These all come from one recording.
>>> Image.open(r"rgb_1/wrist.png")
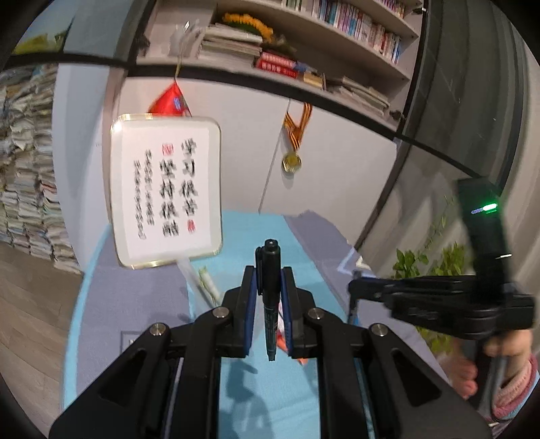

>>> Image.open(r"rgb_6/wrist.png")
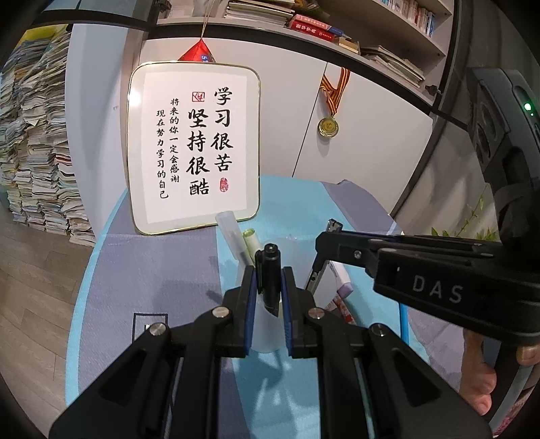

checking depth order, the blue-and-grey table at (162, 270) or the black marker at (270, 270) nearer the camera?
black marker
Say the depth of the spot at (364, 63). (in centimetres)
45.4
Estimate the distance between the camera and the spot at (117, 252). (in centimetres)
21.4
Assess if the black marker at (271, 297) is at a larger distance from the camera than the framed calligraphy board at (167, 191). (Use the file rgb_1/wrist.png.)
No.
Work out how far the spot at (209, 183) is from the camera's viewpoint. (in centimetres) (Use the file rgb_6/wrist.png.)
27.6
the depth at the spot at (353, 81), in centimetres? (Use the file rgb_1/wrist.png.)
64.7
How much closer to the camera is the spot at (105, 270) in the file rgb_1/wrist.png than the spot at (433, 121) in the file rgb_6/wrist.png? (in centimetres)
32.8
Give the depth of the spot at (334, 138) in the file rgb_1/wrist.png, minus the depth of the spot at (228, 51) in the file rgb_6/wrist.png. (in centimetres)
26.6
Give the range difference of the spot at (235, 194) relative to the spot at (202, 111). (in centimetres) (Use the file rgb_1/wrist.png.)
17.9
